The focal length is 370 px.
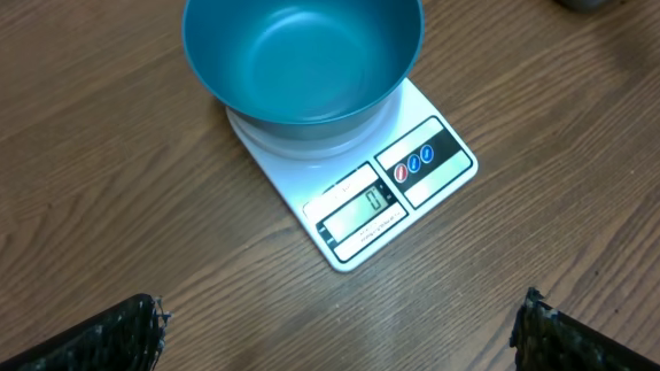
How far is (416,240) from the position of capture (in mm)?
307

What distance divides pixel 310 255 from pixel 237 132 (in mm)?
121

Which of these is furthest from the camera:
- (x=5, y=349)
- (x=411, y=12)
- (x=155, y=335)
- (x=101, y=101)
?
(x=101, y=101)

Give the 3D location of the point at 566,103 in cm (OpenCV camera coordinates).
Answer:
(22.5, -7.7, 34.5)

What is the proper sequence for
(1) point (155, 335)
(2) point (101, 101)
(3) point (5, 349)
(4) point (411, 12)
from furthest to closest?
(2) point (101, 101) → (3) point (5, 349) → (4) point (411, 12) → (1) point (155, 335)

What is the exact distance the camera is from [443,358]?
10.92 inches

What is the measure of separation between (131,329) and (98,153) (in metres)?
0.307

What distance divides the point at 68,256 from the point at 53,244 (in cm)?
1.8

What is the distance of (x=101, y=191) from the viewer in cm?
32.7

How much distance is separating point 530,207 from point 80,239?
38.0 cm

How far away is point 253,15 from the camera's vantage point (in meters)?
0.315

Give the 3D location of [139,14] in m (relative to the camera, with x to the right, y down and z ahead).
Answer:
(-0.197, -0.177, 0.390)

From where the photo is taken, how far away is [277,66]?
1.035 feet

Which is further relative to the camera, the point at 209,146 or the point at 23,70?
the point at 23,70

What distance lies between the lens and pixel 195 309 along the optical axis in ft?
0.961

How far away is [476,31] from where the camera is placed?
0.374 m

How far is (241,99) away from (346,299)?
177mm

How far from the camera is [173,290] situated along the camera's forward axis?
0.298m

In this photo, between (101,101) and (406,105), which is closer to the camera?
(406,105)

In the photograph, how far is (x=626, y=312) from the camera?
0.933 ft

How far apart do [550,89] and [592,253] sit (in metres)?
0.158

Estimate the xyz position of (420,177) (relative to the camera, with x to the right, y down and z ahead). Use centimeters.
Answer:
(7.5, -0.7, 30.6)

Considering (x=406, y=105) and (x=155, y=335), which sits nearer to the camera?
(x=155, y=335)
